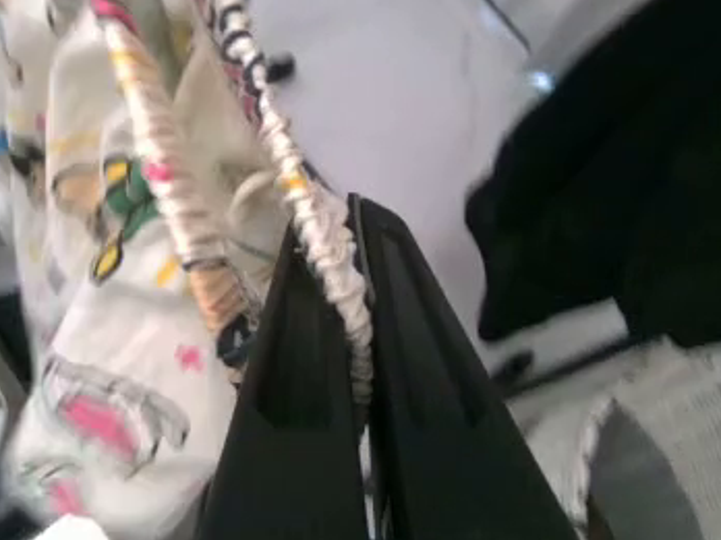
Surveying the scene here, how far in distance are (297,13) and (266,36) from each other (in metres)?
0.109

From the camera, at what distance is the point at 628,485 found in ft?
3.228

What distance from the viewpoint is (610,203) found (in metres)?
0.611

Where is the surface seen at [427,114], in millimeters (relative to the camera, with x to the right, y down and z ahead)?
(140, -334, 1454)

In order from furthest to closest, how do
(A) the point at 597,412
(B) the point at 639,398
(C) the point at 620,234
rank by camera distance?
(B) the point at 639,398 → (A) the point at 597,412 → (C) the point at 620,234

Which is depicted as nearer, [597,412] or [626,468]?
[597,412]

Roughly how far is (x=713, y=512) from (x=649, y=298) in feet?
1.539

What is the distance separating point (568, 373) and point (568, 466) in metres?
0.221

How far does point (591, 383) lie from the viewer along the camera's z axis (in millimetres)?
802

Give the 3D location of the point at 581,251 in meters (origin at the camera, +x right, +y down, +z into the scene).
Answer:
(0.206, -0.018, 0.661)

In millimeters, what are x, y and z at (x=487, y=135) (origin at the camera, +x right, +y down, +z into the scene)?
(273, -295, 1495)

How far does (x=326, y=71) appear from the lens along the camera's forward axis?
4.592 feet

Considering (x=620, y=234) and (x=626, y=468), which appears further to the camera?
(x=626, y=468)

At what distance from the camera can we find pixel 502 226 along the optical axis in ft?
2.602

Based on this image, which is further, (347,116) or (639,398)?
(347,116)

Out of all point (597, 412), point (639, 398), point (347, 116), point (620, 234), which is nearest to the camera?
point (620, 234)

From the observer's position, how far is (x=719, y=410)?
2.785ft

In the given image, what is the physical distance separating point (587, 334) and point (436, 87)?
0.606m

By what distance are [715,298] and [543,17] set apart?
1248 mm

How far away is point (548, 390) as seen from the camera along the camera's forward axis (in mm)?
938

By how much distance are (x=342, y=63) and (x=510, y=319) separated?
80.7 cm

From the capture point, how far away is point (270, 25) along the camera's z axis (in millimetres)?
1396

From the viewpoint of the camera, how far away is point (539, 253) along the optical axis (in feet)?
2.360
